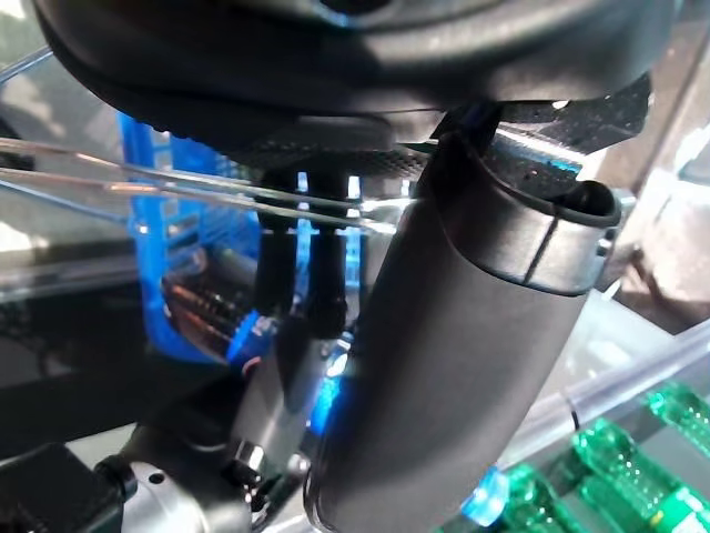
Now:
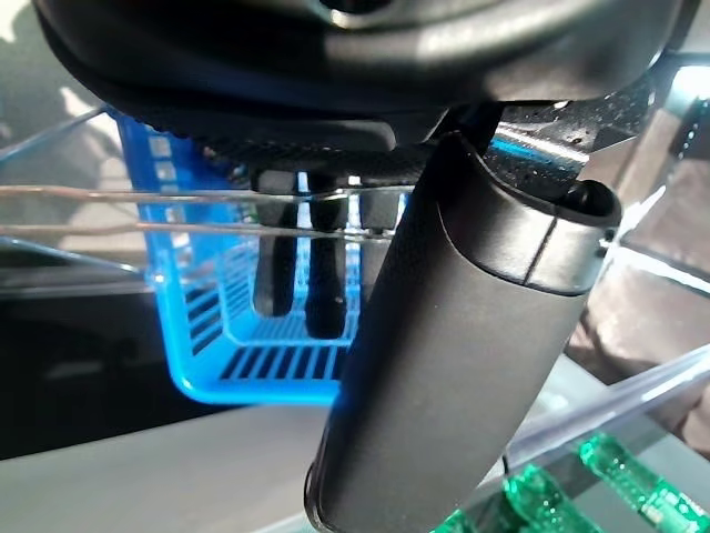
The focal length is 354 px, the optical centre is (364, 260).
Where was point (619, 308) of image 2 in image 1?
[678, 248]
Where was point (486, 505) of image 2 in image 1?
[554, 461]
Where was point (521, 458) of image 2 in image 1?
[592, 413]
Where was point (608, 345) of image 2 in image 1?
[666, 289]
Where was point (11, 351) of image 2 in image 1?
[84, 342]
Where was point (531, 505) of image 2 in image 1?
[604, 459]
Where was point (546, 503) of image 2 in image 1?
[621, 457]
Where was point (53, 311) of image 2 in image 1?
[115, 301]
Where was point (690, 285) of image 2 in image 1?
out of view
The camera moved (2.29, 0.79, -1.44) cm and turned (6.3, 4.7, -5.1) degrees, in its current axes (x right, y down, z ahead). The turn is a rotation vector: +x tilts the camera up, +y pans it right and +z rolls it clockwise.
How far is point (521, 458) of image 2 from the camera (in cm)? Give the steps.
In image 1: (592, 413)
Lens distortion: small
With the camera's turn undone = (592, 413) rotated by (-6.3, -4.7, 5.1) degrees = (548, 472)
Parallax in x = 548 − 521 = 27 px
Pixels from centre = 548 − 364 = 184 px
Depth = (focal length × move right − pixels from centre × move ahead) / parallax = (354 × 2.29 − 184 × (-1.44)) / 27 = (810.66 − (-264.96)) / 27 = 1075.62 / 27 = 39.8 cm
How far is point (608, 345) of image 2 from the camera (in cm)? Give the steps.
In image 1: (666, 289)
Lens distortion: small
With the camera's turn undone = (666, 289) rotated by (-6.3, -4.7, 5.1) degrees = (619, 350)
Parallax in x = 619 − 608 = 11 px
Pixels from centre = 619 − 364 = 255 px
Depth = (focal length × move right − pixels from centre × move ahead) / parallax = (354 × 2.29 − 255 × (-1.44)) / 11 = (810.66 − (-367.2)) / 11 = 1177.86 / 11 = 107.1 cm
